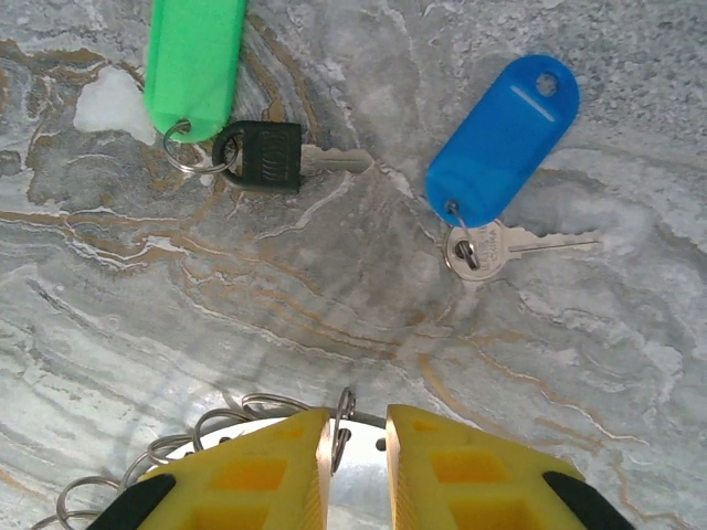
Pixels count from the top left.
Q1. How far from the camera would you say the surface at [577, 274] is in meters? Reply in plain English.
A1. The camera is 0.118 m from the surface at [577, 274].

Q2. Compute the depth of the surface at [326, 295] in camera coordinates. [meters] Reply in plain English.
A2. That's 0.119 m.

Q3. From the camera, how far is the surface at [166, 171] in meters? Reply in plain English.
A3. Estimated at 0.114 m.

Q4. Not the pixel distance, the real one: how far is the surface at [577, 274] from the surface at [380, 505] in meters? Reply in plain English.
A4. roughly 0.089 m

Q5. Report the depth value at the surface at [380, 505]. [meters] Reply in plain English.
A5. 0.129 m or so.

Q6. Is the surface at [102, 128] less than 0.07 m from the camera?
A6. No

Q7. At what distance from the camera does the surface at [28, 326] appear in meters? Reply in plain English.
A7. The surface at [28, 326] sits about 0.120 m away.

